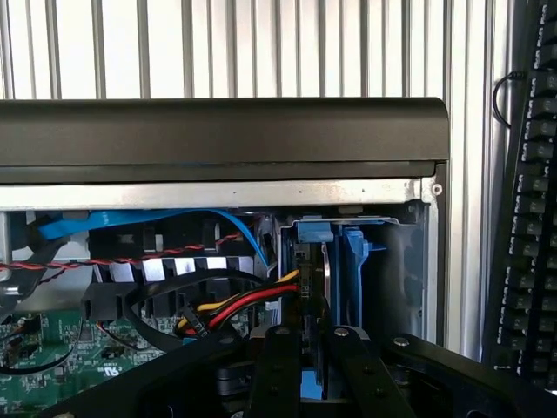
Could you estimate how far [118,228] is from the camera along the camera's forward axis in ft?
0.71

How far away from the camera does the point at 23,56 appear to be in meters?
0.31

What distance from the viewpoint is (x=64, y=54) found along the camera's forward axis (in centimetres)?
30.9

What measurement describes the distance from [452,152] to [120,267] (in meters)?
0.31

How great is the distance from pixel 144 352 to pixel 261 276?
0.527ft

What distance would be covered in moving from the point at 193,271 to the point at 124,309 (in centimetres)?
5.3

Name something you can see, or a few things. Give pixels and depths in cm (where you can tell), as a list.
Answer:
- blue cable (130, 216)
- black keyboard (530, 219): 30.2 cm
- disk (314, 277): 17.4 cm

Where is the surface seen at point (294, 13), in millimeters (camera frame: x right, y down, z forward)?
(15, -186, 318)

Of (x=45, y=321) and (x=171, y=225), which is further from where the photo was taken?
(x=45, y=321)

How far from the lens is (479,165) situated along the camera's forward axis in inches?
13.19

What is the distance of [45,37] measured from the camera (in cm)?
30.7

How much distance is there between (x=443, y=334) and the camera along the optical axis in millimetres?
162

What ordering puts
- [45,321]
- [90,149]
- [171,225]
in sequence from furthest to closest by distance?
[45,321] > [171,225] > [90,149]

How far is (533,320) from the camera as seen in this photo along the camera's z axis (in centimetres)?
31.1

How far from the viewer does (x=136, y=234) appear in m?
0.22

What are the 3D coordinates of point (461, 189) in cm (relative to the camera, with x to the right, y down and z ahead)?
(18.1, -2.3, 33.6)

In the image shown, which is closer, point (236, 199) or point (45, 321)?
point (236, 199)

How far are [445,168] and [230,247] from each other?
0.13 m
